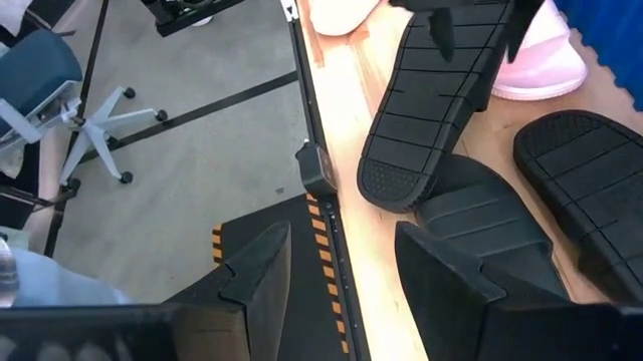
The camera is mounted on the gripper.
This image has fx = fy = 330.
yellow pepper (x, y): Yellow pepper not visible.
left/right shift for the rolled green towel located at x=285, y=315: No rolled green towel in this image.
